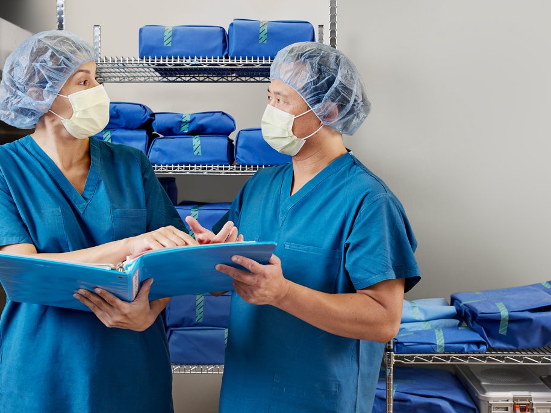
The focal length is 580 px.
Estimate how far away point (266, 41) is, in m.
2.31
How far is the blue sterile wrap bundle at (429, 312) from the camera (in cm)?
225.4
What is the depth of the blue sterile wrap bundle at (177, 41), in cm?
233.4
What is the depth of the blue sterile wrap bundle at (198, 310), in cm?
238.7
